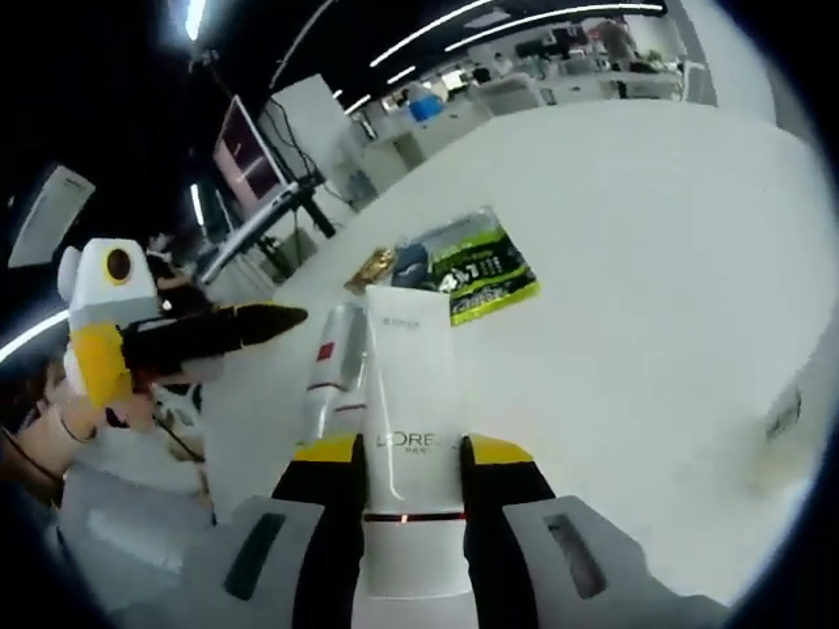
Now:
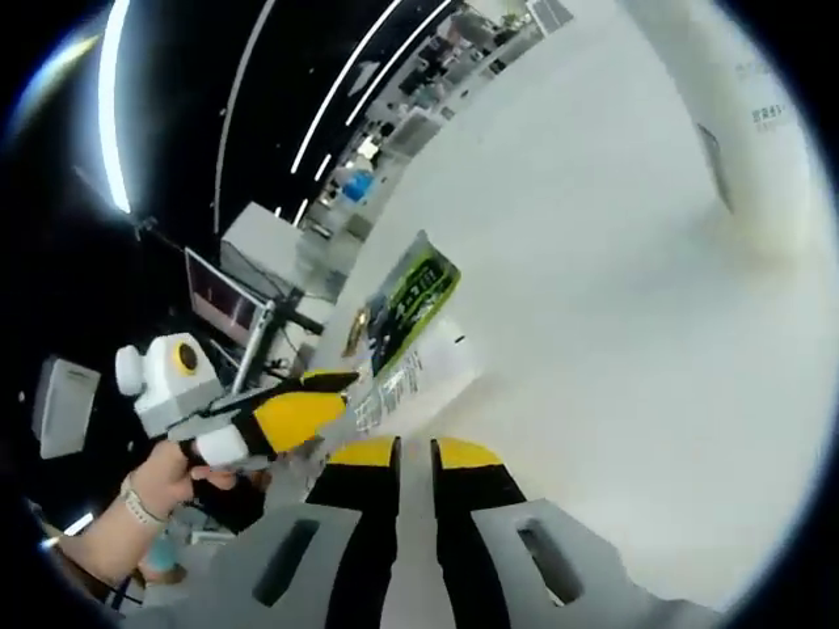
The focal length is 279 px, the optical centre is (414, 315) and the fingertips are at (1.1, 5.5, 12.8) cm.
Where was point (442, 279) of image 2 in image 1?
[511, 276]
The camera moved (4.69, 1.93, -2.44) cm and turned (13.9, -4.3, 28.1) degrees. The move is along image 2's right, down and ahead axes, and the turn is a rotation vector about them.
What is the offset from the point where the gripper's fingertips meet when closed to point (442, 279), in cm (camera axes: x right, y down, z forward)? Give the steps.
In image 1: (511, 276)
Lens distortion: small
With the camera's turn undone = (511, 276) rotated by (-13.9, 4.3, -28.1) degrees = (518, 295)
Shift in x = 518 - 442 = 76 px
Pixels from centre = 518 - 414 = 104 px
Depth = (focal length * move right - pixels from centre * move ahead) / shift = (279 * 4.69 - 104 * (-2.44)) / 76 = (1308.51 - (-253.76)) / 76 = 1562.27 / 76 = 20.6 cm
Right of the camera = (x - centre x) * depth / focal length = (442 - 414) * 20.6 / 279 = 2.1 cm
Down from the camera = (y - centre y) * depth / focal length = (279 - 315) * 20.6 / 279 = -2.7 cm
Offset = (right, down, depth) - fingertips = (2.1, -2.7, 20.6) - (1.1, 5.5, 12.8) = (1.0, -8.2, 7.8) cm
Between the fingers? no
